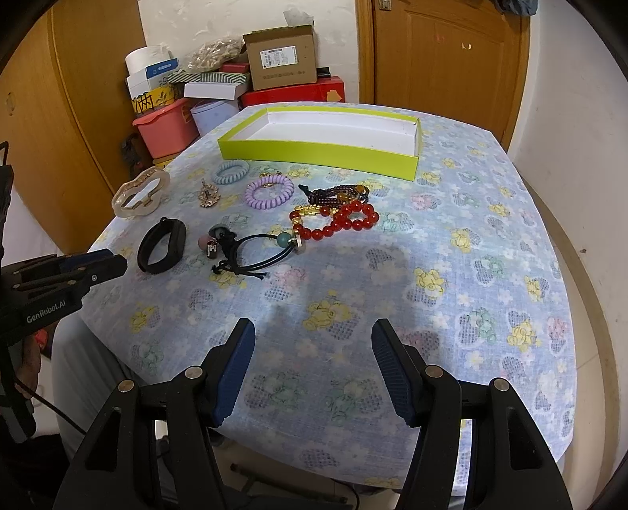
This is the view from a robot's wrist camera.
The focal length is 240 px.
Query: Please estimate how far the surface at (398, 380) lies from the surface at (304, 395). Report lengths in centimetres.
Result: Best guess: 7.7 cm.
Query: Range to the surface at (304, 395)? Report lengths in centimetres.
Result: Approximately 13.1 cm.
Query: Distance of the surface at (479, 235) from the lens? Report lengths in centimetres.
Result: Depth: 20.2 cm.
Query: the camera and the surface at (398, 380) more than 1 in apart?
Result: yes
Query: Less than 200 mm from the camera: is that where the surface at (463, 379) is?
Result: yes
